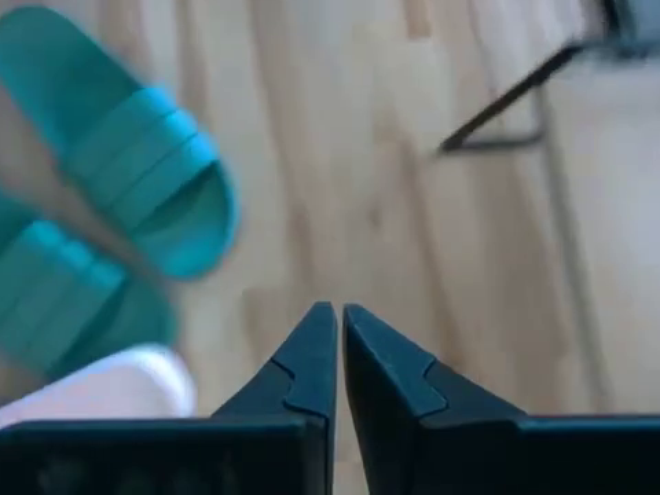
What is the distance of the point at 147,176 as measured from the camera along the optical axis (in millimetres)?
313

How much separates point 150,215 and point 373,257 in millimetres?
186

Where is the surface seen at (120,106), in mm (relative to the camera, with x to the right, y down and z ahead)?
(-151, -101, 313)

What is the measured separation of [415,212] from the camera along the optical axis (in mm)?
403

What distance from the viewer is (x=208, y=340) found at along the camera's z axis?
35.7 centimetres

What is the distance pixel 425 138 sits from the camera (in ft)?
1.356

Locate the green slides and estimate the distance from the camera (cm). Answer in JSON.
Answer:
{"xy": [117, 153], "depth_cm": 30.8}

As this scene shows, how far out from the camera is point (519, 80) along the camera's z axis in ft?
1.431

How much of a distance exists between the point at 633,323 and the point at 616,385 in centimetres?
5.9

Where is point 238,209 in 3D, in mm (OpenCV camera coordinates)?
(-77, -32, 373)

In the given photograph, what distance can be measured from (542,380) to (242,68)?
0.382m

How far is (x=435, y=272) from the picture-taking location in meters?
0.399

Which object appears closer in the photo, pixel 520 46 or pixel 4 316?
pixel 4 316

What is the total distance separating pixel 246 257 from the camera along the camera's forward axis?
370 mm

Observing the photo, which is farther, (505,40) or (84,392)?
(505,40)

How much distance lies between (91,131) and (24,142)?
8.9 cm

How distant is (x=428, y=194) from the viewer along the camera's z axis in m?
0.407
